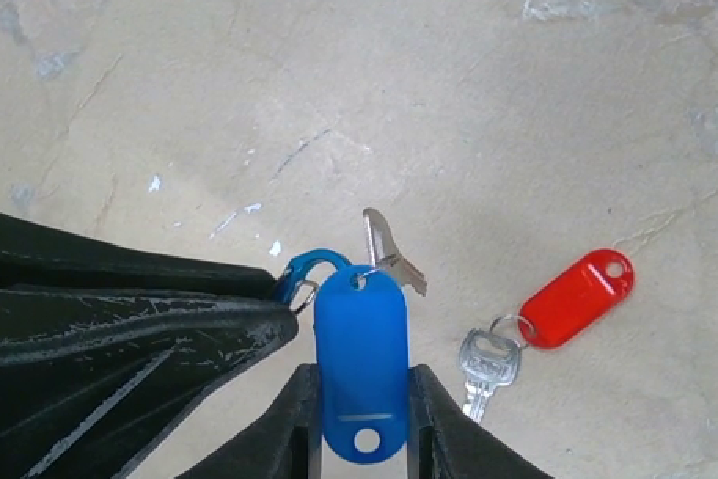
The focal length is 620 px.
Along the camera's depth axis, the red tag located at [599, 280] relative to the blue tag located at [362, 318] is farther.
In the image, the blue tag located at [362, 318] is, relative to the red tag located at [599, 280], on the left.
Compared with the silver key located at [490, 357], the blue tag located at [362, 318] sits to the left in the photo.
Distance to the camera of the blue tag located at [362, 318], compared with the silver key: closer.
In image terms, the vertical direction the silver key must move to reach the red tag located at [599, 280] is up.
